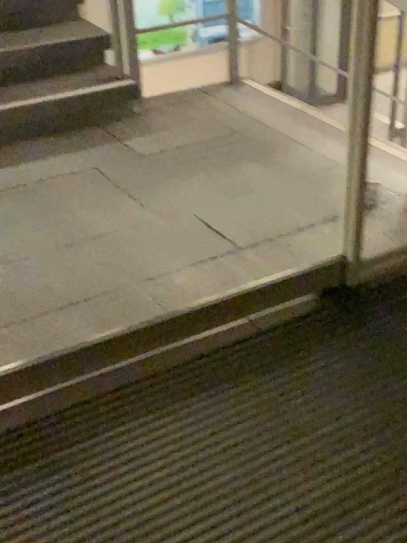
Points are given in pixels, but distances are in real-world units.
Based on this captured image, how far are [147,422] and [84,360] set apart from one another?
12.6 inches

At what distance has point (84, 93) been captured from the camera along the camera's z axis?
13.3ft

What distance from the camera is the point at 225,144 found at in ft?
12.2

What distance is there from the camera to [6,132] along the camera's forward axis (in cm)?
383

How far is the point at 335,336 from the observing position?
243 centimetres

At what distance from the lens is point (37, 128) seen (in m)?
3.92

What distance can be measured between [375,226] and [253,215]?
0.47 m

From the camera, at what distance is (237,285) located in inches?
106

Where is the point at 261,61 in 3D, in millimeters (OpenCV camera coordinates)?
(304, -1100, 4350)

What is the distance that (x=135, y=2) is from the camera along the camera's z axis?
3.96 meters

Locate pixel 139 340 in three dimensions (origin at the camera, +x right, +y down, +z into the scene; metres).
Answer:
(-0.18, 0.20, 2.41)

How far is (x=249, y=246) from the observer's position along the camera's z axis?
290 centimetres

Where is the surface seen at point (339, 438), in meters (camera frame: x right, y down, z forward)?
(0.34, 0.42, 2.06)

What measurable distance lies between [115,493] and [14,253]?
4.03ft

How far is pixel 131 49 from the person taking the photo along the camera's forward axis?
4081 millimetres
